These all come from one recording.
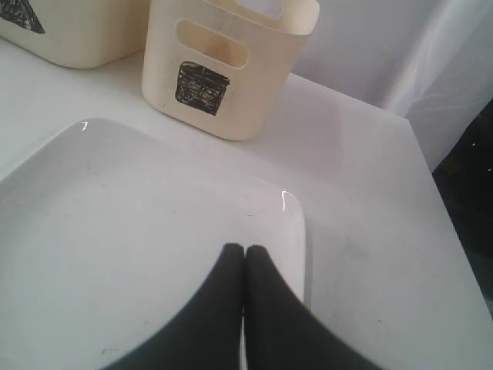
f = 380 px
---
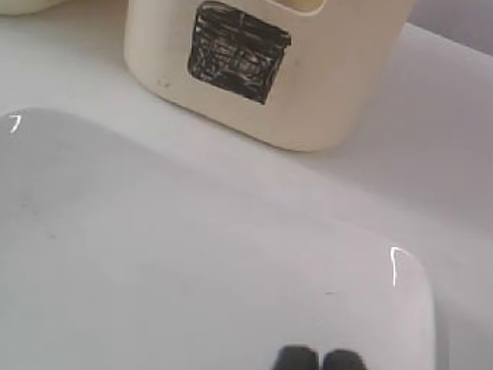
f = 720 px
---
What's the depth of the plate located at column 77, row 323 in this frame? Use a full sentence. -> Along the camera's viewing axis, the plate located at column 77, row 323 is 32.3cm out.
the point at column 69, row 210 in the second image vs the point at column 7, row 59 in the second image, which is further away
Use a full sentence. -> Between the point at column 69, row 210 in the second image and the point at column 7, row 59 in the second image, the one lying at greater depth is the point at column 7, row 59 in the second image.
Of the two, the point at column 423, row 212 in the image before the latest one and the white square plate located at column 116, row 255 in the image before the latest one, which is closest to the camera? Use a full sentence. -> For the point at column 423, row 212 in the image before the latest one versus the white square plate located at column 116, row 255 in the image before the latest one, closer to the camera is the white square plate located at column 116, row 255 in the image before the latest one.
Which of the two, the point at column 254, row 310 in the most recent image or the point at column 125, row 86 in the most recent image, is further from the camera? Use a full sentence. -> Given the point at column 254, row 310 in the most recent image and the point at column 125, row 86 in the most recent image, the farther one from the lens is the point at column 125, row 86 in the most recent image.
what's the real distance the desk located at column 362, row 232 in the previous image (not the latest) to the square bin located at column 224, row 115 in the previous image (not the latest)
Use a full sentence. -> The actual distance between the desk located at column 362, row 232 in the previous image (not the latest) and the square bin located at column 224, row 115 in the previous image (not the latest) is close to 20.4cm.
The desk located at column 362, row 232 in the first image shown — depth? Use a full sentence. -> The desk located at column 362, row 232 in the first image shown has a depth from the camera of 42.1cm.
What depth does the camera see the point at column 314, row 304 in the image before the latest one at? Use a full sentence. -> The camera sees the point at column 314, row 304 in the image before the latest one at a depth of 32.6cm.
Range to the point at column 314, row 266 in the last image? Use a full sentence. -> The point at column 314, row 266 in the last image lies at roughly 39.0cm from the camera.
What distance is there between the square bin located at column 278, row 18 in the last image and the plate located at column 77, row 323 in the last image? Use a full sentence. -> The distance of the square bin located at column 278, row 18 in the last image from the plate located at column 77, row 323 in the last image is about 19.9cm.
